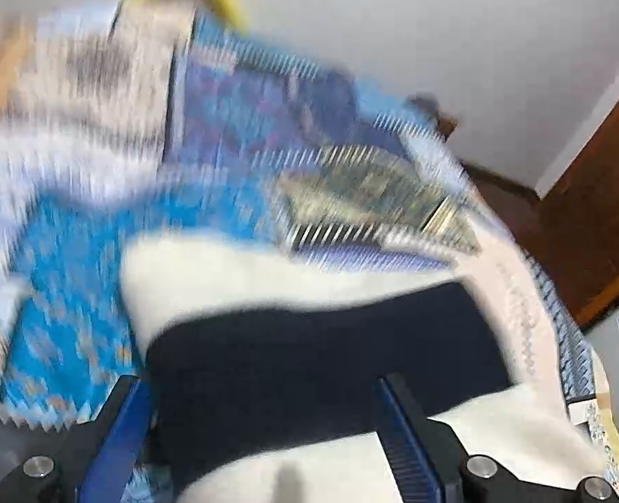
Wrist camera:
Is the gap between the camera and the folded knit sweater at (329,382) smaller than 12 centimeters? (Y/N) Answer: N
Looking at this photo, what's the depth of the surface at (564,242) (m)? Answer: ~2.103 meters
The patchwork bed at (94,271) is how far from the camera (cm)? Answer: ~34.0 centimeters
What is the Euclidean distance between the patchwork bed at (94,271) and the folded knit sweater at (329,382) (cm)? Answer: ~24.4 centimeters
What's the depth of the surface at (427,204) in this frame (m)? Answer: ~0.503 meters
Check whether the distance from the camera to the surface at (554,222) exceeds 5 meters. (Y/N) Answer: N
